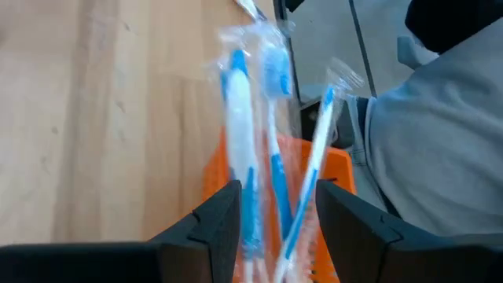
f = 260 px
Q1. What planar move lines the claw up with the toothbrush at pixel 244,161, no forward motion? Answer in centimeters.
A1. 1.5 centimetres to the left, then 0.0 centimetres up.

